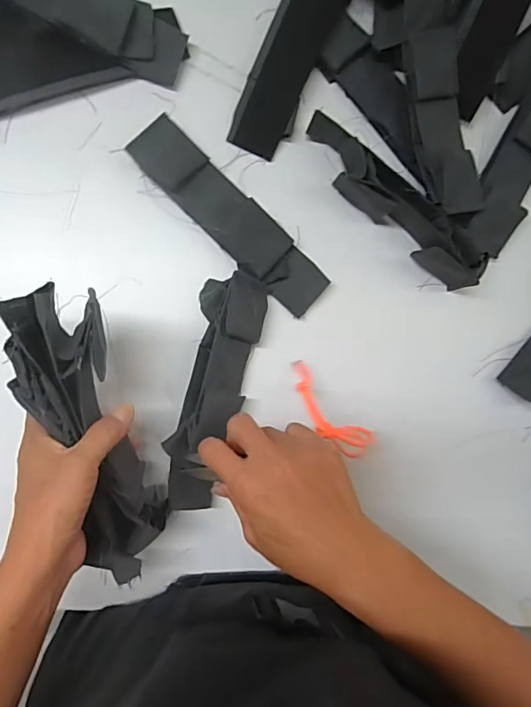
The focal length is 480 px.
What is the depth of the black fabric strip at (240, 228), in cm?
41.2
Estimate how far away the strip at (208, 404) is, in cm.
40.1
